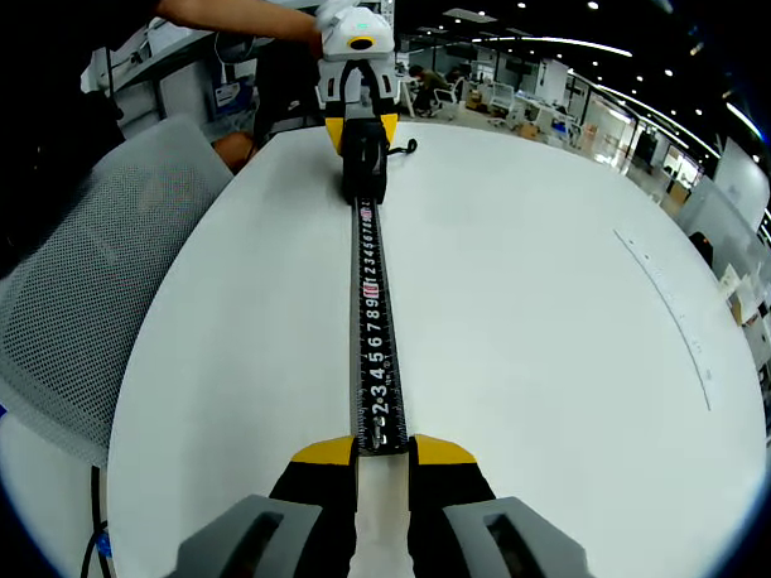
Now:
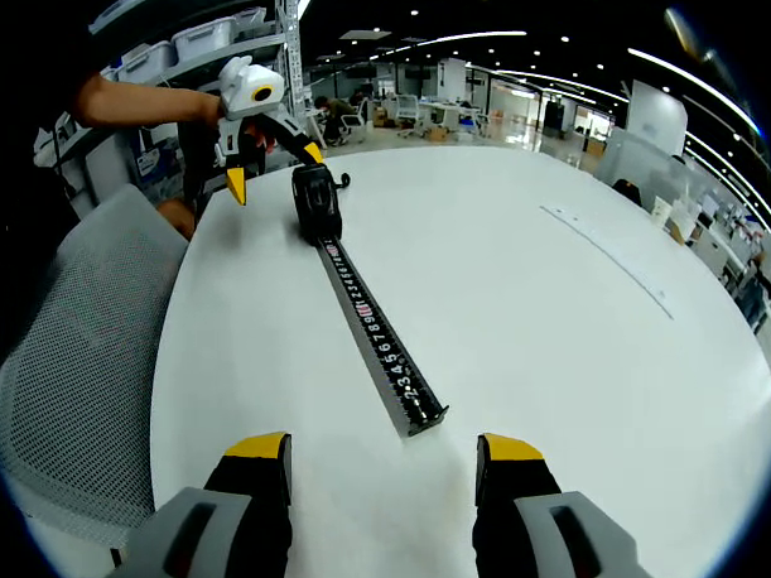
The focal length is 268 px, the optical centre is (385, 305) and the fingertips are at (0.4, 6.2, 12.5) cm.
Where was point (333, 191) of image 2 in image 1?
[384, 151]
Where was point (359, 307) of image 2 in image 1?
[366, 285]
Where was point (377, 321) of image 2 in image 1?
[380, 307]
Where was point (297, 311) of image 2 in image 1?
[304, 273]
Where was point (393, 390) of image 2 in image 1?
[359, 397]
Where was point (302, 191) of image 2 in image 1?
[348, 144]
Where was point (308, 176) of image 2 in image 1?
[361, 129]
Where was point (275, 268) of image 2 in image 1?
[303, 221]
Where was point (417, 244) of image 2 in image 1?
[463, 231]
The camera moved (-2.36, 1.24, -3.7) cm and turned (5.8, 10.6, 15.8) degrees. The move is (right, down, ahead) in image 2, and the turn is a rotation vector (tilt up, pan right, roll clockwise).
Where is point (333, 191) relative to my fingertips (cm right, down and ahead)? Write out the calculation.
Same point in image 1: (384, 151)
Lens distortion: significant, but it mostly cancels in the depth
Corrected for the turn = (384, 151) rotated by (-5.8, -10.6, -15.8) degrees = (298, 193)
Parallax in x = 298 − 333 = -35 px
Pixels from centre = 298 − 385 = -87 px
Depth = (focal length × move right − pixels from centre × move ahead) ÷ parallax = (268 × (-2.36) − (-87) × (-3.7)) ÷ (-35) = (-632.48 − 321.9) ÷ (-35) = -954.38 ÷ (-35) = 27.3 cm
Right of the camera ≈ -5.7 cm
Down from the camera ≈ -12.6 cm
Offset = (right, down, depth) − fingertips = (-5.7, -12.6, 27.3) − (0.4, 6.2, 12.5) = (-6.1, -18.8, 14.8) cm
Between the fingers? no
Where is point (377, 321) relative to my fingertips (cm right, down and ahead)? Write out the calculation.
Same point in image 1: (380, 307)
Lens distortion: small
Corrected for the turn = (380, 307) rotated by (-5.8, -10.6, -15.8) degrees = (335, 343)
Parallax in x = 335 − 377 = -42 px
Pixels from centre = 335 − 385 = -50 px
Depth = (focal length × move right − pixels from centre × move ahead) ÷ parallax = (268 × (-2.36) − (-50) × (-3.7)) ÷ (-42) = (-632.48 − 185) ÷ (-42) = -817.48 ÷ (-42) = 19.5 cm
Right of the camera = (x − centre x) × depth ÷ focal length = (377 − 385) × 19.5 ÷ 268 = -0.6 cm
Down from the camera = (y − centre y) × depth ÷ focal length = (321 − 305) × 19.5 ÷ 268 = 1.2 cm
Offset = (right, down, depth) − fingertips = (-0.6, 1.2, 19.5) − (0.4, 6.2, 12.5) = (-1.0, -5.0, 7.0) cm
Between the fingers? no
